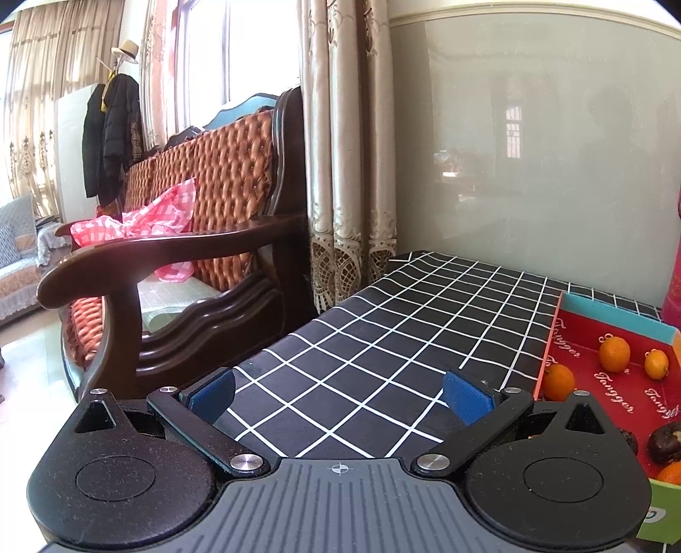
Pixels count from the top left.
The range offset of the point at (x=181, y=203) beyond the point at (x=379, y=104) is 39.7 cm.
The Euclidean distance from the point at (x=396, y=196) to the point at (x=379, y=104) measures 20.5 cm.
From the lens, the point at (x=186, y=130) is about 105.7 cm away.
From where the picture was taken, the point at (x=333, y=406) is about 23.9 cm away.
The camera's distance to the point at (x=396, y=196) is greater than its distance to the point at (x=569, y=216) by 21.8 cm.
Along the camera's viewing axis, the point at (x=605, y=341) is 23.6 cm out.
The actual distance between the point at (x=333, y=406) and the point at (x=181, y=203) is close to 92.7 cm.
